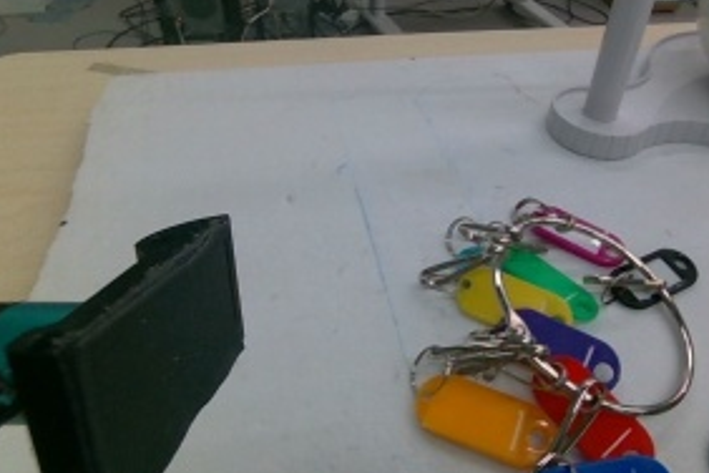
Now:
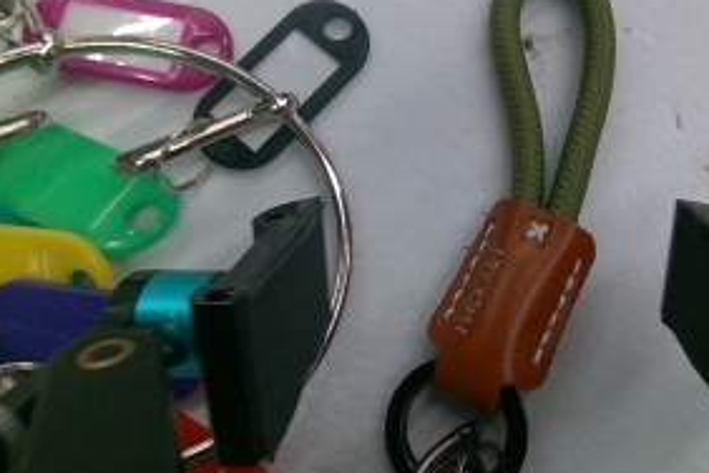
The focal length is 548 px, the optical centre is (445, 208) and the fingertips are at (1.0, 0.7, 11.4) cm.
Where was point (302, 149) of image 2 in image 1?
[665, 308]
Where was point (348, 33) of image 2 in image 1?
[686, 268]
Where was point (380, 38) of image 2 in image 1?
[702, 276]
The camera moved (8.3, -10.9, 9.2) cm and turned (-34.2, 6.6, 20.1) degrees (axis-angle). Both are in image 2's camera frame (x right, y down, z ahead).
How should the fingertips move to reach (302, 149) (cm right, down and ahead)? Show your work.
Same point in image 1: (665, 308)
Lens distortion: small
Without the rotation = (665, 308) rotated by (34.2, -6.6, -20.1) degrees = (576, -106)
Disparity in x = 576 - 302 = 274 px
Pixels from centre = 576 - 445 = 131 px
Depth = (focal length * move right - pixels from centre * move ahead) / disparity = (548 * 8.3 - 131 * 9.2) / 274 = (4548.4 - 1205.2) / 274 = 3343.2 / 274 = 12.2 cm
Right of the camera = (x - centre x) * depth / focal length = (302 - 445) * 12.2 / 548 = -3.2 cm
Down from the camera = (y - centre y) * depth / focal length = (149 - 208) * 12.2 / 548 = -1.3 cm
Offset = (right, down, depth) - fingertips = (-3.2, -1.3, 12.2) - (1.0, 0.7, 11.4) = (-4.2, -2.0, 0.8) cm
Between the fingers? maybe
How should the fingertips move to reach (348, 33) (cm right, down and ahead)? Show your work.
Same point in image 1: (686, 268)
Lens distortion: small
Without the rotation = (686, 268) rotated by (34.2, -6.6, -20.1) degrees = (591, -164)
Disparity in x = 591 - 348 = 243 px
Pixels from centre = 591 - 445 = 146 px
Depth = (focal length * move right - pixels from centre * move ahead) / disparity = (548 * 8.3 - 146 * 9.2) / 243 = (4548.4 - 1343.2) / 243 = 3205.2 / 243 = 13.2 cm
Right of the camera = (x - centre x) * depth / focal length = (348 - 445) * 13.2 / 548 = -2.3 cm
Down from the camera = (y - centre y) * depth / focal length = (33 - 208) * 13.2 / 548 = -4.2 cm
Offset = (right, down, depth) - fingertips = (-2.3, -4.2, 13.2) - (1.0, 0.7, 11.4) = (-3.3, -4.9, 1.8) cm
Between the fingers? no
